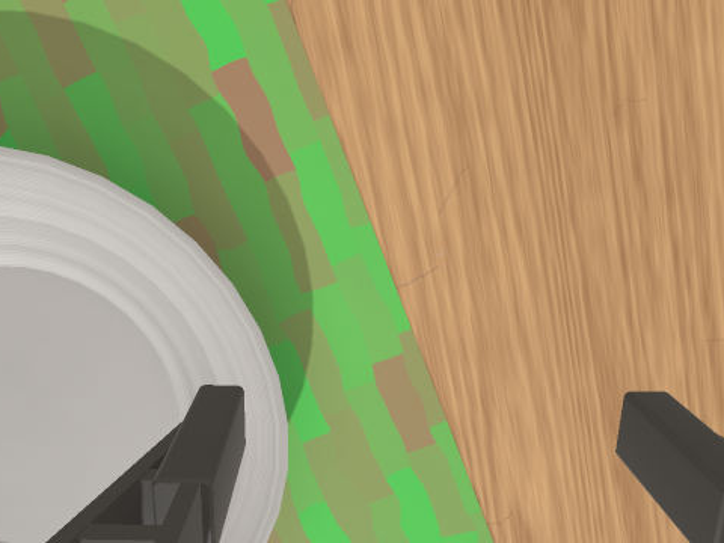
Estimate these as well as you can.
Q1. How far off is the plate at 29,347 from whoever took this picture?
A1. 22.7 cm.

Q2. Pixel 528,448 vs pixel 599,89, which is nearer the lens?
A2. Pixel 599,89.

Q3. In this picture, how far from the camera is pixel 457,243?
A3. 22.8 cm.

